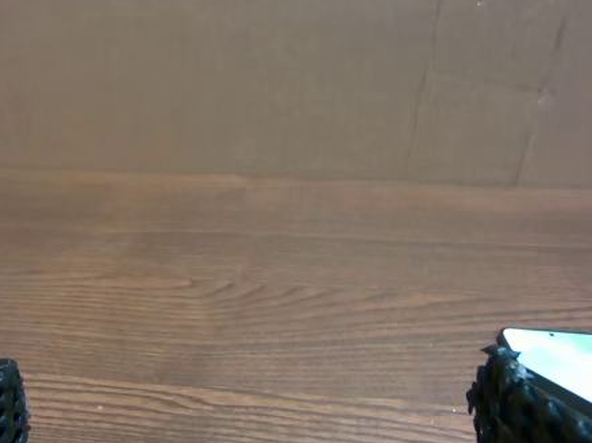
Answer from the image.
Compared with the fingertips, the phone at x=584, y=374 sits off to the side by 238 mm to the right.
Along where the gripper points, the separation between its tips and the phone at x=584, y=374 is 152 mm.
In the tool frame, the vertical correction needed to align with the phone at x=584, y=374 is 148 mm down.
